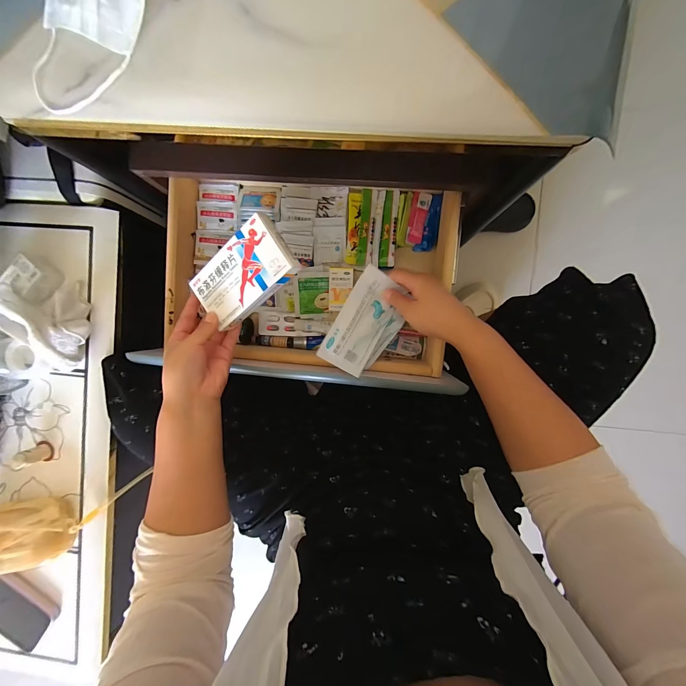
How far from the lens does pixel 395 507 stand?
0.363 m

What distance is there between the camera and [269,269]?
31.4cm

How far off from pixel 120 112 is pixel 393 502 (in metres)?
0.491

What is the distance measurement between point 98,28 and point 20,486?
1.902 ft

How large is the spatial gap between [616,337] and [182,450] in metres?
0.493

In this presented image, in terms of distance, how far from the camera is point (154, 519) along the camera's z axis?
0.979ft

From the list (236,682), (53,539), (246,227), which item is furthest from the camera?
(53,539)

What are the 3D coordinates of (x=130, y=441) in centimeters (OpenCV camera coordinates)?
(-29.0, 13.4, 39.9)

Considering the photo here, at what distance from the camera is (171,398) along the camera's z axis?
0.308 m

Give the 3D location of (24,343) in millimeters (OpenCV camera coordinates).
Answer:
(-416, 1, 382)

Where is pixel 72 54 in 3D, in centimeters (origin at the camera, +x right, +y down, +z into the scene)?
(-22.9, -24.5, 24.8)

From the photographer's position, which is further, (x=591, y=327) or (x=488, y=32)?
(x=488, y=32)

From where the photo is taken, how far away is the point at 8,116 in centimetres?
27.0

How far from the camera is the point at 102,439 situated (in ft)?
1.391

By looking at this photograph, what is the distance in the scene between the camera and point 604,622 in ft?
0.664

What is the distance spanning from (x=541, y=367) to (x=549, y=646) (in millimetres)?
270

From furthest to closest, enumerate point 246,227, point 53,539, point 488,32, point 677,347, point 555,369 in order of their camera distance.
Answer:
1. point 677,347
2. point 488,32
3. point 53,539
4. point 555,369
5. point 246,227

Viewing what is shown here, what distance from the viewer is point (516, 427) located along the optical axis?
11.98 inches

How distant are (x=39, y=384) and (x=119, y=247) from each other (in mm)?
229

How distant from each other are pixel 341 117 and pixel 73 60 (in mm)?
236

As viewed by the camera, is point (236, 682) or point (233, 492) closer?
point (236, 682)

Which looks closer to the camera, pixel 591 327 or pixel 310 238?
pixel 591 327

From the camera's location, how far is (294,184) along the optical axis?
465 mm
